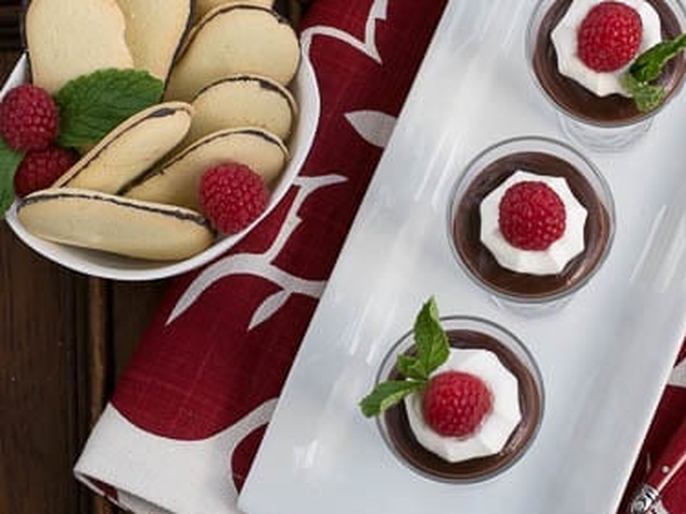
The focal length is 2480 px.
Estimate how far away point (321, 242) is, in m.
0.83
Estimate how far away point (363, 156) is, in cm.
84.0
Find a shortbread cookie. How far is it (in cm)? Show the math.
Pixel: (116, 224)
Edges: (17, 209), (213, 240)
Size in the image = √((213 - 17)² + (240 - 209)²) = 198 px
Physical size ≈ 6.2 cm
Depth = focal length × physical size / size in the image = 2480 × 6.2 / 198 = 77.7 cm
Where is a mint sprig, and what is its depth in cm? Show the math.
Pixel: (412, 363)
Edges: (372, 416), (438, 310)
Size in the image = √((438 - 372)² + (416 - 310)²) = 125 px
Physical size ≈ 3.9 cm
Depth = focal length × physical size / size in the image = 2480 × 3.9 / 125 = 77.4 cm
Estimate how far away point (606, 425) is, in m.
0.81
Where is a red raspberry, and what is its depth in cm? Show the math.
Pixel: (231, 196)
Edges: (227, 231), (235, 161)
Size in the image = √((235 - 227)² + (231 - 161)²) = 70 px
Physical size ≈ 2.2 cm
Depth = focal length × physical size / size in the image = 2480 × 2.2 / 70 = 77.9 cm
